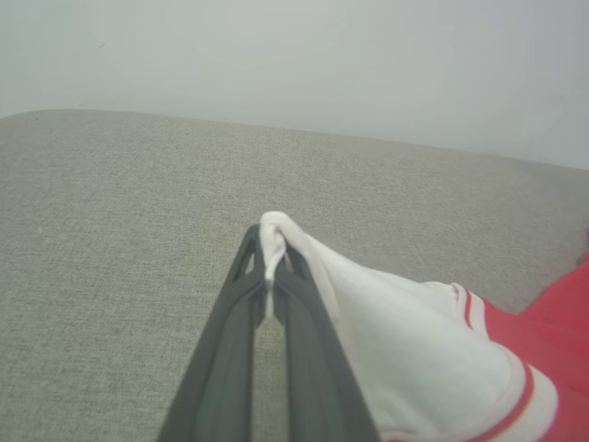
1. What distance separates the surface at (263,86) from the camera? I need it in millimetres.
It's 555 mm away.
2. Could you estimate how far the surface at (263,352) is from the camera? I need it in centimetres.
17.6 cm or so.
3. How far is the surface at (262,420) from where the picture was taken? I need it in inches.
Estimated at 6.1 in.
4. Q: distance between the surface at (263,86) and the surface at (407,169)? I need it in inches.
About 12.8 in, straight-line.
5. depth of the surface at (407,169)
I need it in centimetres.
Somewhere near 37.2 cm.
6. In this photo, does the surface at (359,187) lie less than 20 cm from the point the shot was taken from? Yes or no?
No.
